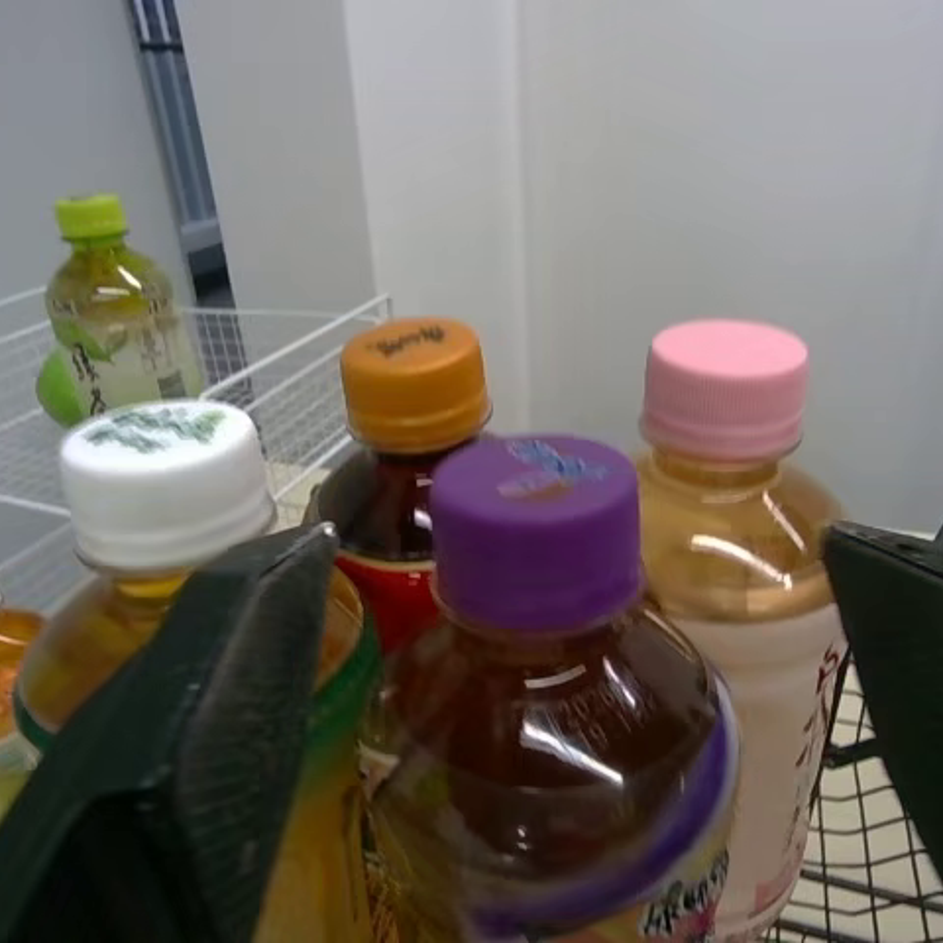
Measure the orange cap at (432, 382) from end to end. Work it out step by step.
Physical span ≈ 3.0 cm
Opposite edges: (346, 395), (484, 375)
Apparent span = √((484 - 346)² + (395 - 375)²) = 139 px
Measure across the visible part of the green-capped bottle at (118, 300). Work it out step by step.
Physical span ≈ 6.0 cm
Opposite edges: (51, 321), (169, 285)
Apparent span = √((169 - 51)² + (321 - 285)²) = 123 px
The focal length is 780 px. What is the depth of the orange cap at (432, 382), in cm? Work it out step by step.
Depth = focal length × physical span / apparent span = 780 × 3.0 / 139 = 16.8 cm
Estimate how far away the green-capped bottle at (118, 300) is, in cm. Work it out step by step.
Depth = focal length × physical span / apparent span = 780 × 6.0 / 123 = 38.0 cm
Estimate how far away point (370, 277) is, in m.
0.849
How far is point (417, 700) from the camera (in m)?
0.120
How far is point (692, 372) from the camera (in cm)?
14.1
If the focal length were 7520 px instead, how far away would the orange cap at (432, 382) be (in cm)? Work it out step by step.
Depth = focal length × physical span / apparent span = 7520 × 3.0 / 139 = 162.3 cm
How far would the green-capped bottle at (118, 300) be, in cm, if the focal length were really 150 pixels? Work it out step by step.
Depth = focal length × physical span / apparent span = 150 × 6.0 / 123 = 7.3 cm
